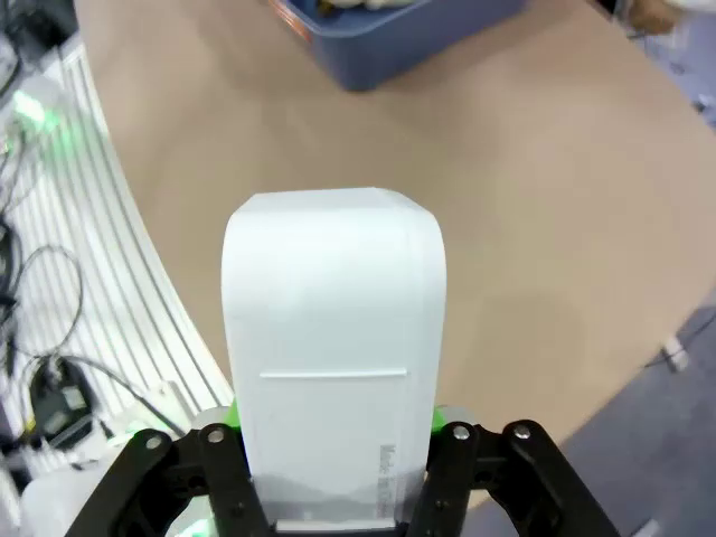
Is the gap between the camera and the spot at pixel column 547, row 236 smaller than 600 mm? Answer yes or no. yes
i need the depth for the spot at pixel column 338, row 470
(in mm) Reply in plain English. Seen from the camera, the spot at pixel column 338, row 470 lies at a depth of 94 mm.
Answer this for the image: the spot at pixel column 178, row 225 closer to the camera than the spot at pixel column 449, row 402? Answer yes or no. no
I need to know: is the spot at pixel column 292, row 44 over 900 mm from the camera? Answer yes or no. no
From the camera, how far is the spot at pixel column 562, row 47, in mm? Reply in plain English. The spot at pixel column 562, row 47 has a depth from the camera of 363 mm.
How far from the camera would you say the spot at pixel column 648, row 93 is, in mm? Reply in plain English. The spot at pixel column 648, row 93 lies at roughly 342 mm from the camera.
